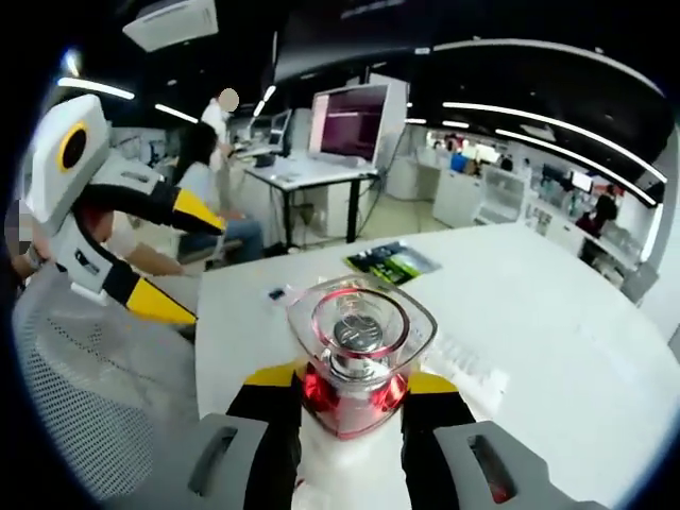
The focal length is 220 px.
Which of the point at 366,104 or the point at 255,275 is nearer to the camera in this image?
the point at 255,275

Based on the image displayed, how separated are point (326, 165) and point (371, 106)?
205 mm

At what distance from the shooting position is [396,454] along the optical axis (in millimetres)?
143

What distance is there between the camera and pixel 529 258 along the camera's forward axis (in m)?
0.508

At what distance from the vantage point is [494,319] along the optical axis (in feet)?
0.975

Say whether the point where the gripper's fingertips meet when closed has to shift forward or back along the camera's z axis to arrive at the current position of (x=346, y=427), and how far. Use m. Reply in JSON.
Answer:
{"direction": "back", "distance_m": 0.046}

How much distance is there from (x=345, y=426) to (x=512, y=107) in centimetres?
563.1

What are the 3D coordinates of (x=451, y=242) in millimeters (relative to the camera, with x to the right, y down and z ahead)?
(245, -57, 528)

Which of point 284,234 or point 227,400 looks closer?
point 227,400

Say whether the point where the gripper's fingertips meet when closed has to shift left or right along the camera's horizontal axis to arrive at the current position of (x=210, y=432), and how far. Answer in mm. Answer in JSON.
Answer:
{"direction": "left", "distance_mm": 55}

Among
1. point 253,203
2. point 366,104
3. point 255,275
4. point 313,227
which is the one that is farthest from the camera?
point 313,227

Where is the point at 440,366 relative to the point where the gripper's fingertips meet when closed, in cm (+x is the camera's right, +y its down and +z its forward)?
(7.7, 4.7, 7.4)

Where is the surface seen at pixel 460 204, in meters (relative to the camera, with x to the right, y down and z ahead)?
(1.317, -0.752, 2.484)

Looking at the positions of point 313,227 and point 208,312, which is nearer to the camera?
point 208,312

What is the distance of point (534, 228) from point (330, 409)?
2259 millimetres

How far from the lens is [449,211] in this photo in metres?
2.675

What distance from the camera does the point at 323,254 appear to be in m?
0.428

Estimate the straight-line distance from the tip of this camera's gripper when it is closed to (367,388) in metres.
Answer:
0.053

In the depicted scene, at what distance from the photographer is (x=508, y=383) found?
19.9cm

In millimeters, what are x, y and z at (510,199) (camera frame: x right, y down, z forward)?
(1298, -550, 1478)

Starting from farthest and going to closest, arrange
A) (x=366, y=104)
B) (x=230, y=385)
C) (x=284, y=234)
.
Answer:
(x=284, y=234) > (x=366, y=104) > (x=230, y=385)

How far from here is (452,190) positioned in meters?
2.554

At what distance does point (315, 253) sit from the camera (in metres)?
0.429

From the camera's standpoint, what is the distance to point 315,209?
2094mm

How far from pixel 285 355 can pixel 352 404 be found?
0.176m

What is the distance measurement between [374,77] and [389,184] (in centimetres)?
232.4

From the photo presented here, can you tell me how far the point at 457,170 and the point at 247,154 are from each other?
2502mm
